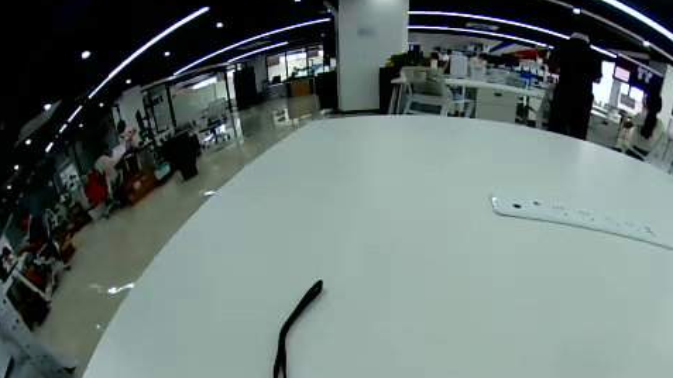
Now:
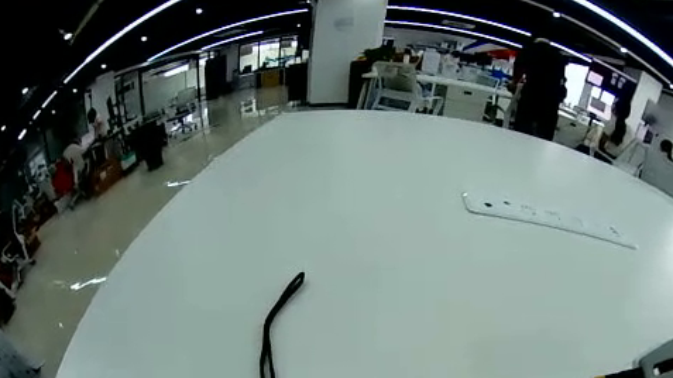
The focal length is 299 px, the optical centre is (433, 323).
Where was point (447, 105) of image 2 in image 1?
[479, 107]
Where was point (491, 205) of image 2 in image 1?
[520, 206]
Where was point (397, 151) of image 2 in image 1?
[424, 155]
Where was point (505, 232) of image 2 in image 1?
[536, 234]
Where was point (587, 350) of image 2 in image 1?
[621, 361]
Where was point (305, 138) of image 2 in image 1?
[332, 145]
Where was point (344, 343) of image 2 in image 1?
[361, 353]
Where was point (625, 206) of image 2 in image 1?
[661, 205]
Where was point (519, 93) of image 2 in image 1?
[551, 94]
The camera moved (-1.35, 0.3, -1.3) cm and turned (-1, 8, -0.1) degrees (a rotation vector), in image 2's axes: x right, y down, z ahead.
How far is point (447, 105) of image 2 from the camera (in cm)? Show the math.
In image 1: (479, 107)
Lens distortion: too large to triangulate
Depth by eye ≈ 222.2 cm
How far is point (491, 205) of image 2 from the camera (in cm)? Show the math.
In image 1: (520, 206)
Lens distortion: too large to triangulate
Depth by eye ≈ 36.4 cm
